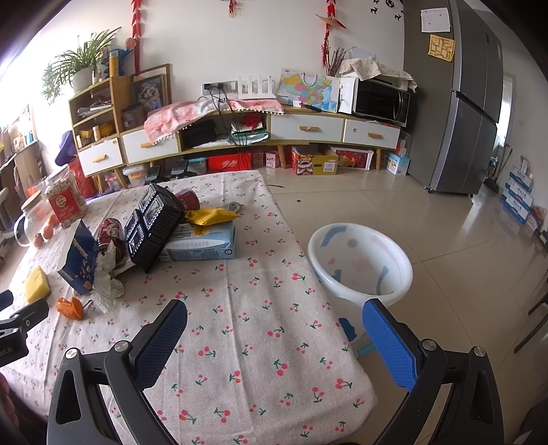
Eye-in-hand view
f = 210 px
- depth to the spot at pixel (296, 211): 968 millimetres
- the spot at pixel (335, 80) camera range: 1113 millimetres
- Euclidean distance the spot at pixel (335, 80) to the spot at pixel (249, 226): 1399 millimetres
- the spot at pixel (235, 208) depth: 391 millimetres
